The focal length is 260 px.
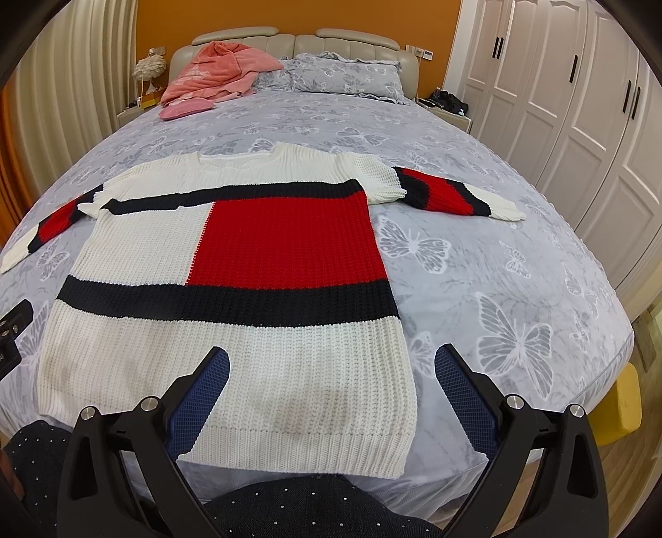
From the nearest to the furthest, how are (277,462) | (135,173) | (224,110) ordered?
(277,462)
(135,173)
(224,110)

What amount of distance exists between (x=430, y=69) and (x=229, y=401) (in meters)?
2.546

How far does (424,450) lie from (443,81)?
8.605 feet

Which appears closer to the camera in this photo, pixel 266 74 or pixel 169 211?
pixel 169 211

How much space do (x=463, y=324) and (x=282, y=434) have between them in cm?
21.2

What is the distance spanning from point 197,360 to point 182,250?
0.147 m

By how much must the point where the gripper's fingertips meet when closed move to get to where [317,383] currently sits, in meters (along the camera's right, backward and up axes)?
(-0.014, -0.065, -0.048)

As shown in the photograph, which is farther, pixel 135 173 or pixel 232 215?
pixel 135 173

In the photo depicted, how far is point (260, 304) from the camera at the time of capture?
0.772ft

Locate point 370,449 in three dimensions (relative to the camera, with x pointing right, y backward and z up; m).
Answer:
(0.028, -0.157, -0.126)

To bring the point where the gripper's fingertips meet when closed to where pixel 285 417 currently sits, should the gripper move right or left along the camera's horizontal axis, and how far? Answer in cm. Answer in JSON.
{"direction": "left", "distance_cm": 3.8}

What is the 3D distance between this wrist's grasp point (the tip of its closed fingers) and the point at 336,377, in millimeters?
80

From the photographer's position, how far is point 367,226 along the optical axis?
0.321 m

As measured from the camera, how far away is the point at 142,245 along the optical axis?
268 mm

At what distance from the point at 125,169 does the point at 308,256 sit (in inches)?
21.83

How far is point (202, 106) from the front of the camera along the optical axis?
79.1 cm

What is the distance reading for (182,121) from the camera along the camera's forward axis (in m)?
0.709

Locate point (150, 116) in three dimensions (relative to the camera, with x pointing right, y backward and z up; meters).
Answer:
(-0.888, -0.817, 0.789)

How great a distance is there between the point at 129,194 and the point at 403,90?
188.9 cm

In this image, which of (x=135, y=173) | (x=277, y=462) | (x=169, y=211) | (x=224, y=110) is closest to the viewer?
(x=277, y=462)

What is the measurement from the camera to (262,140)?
53.9 cm

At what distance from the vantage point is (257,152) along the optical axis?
47.6 centimetres

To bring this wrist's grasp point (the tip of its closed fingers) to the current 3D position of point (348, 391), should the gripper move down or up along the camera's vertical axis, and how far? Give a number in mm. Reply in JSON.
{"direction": "down", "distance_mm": 53}

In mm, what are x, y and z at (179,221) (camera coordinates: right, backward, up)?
(-213, -306, 79)

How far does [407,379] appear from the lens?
0.624 feet

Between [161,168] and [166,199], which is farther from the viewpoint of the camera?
[161,168]

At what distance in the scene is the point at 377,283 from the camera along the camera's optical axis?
0.260 m
